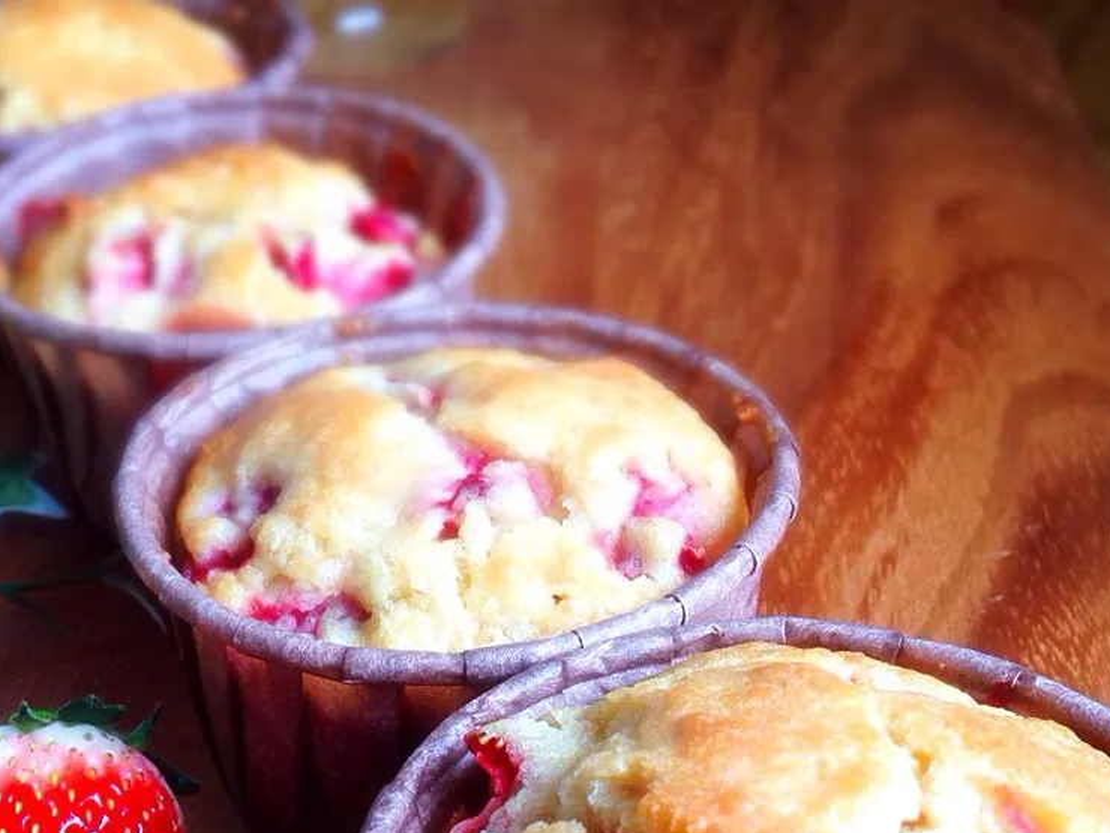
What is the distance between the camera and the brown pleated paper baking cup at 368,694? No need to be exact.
21cm.
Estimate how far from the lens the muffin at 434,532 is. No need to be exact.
22cm.
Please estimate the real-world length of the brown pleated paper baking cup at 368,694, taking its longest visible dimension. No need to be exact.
6cm.
